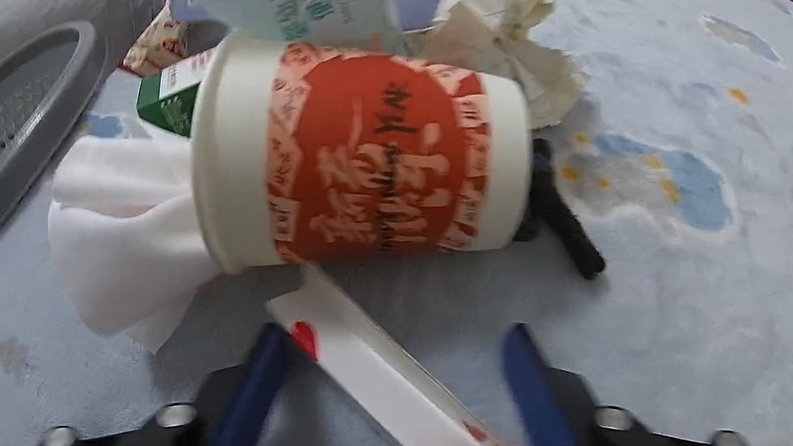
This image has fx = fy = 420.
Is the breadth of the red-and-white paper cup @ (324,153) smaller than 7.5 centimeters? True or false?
True.
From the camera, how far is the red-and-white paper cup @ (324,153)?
About 9.4 centimeters.
